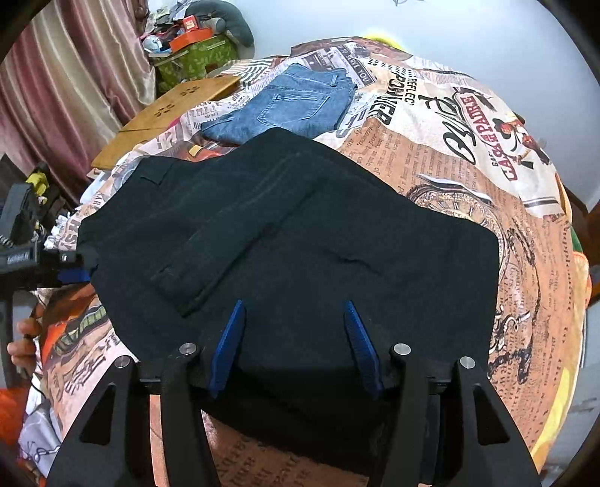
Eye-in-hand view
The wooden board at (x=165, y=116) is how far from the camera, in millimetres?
It's 535 millimetres away.
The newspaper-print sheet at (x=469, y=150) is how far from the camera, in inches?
The camera is 10 inches from the newspaper-print sheet at (x=469, y=150).
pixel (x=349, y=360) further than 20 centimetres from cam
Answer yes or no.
no
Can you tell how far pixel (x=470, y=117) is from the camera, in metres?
Depth: 0.32 metres.
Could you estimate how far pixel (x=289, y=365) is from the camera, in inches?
The depth is 4 inches.
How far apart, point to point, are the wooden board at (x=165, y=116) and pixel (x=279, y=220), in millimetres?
I get 645 millimetres.
